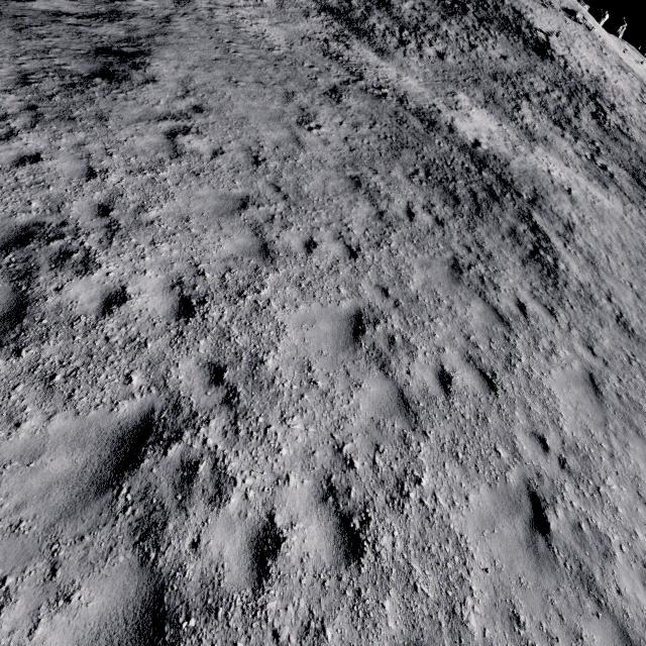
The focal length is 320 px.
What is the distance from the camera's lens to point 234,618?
3.19 m

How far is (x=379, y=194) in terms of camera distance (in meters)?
10.1

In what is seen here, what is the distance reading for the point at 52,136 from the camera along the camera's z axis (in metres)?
7.09

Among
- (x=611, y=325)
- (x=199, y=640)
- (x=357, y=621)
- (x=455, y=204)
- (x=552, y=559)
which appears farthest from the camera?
(x=455, y=204)

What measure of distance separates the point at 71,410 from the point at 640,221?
77.6 ft

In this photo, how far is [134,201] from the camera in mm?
6605

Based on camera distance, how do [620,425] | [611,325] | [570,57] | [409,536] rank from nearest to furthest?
[409,536] < [620,425] < [611,325] < [570,57]

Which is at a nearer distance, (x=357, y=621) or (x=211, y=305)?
(x=357, y=621)

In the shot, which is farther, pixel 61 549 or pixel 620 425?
pixel 620 425

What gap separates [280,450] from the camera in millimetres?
4348

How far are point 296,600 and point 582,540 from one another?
4.48 meters

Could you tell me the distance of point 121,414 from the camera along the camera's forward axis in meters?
4.03

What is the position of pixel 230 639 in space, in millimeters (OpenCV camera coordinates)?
(-883, 3025, 3088)

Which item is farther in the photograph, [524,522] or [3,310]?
[524,522]

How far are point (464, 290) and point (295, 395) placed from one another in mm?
5547

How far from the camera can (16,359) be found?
13.3 feet

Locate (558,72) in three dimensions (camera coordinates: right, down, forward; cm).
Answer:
(2123, -2259, 2909)

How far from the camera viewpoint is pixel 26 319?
4.41 meters

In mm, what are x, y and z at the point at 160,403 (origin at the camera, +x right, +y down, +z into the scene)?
(-2138, 1059, 4262)

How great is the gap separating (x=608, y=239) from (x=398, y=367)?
45.4ft

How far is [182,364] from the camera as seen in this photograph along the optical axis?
4.69 meters

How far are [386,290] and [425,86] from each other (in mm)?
19041

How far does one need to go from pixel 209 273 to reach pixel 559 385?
7.69 m
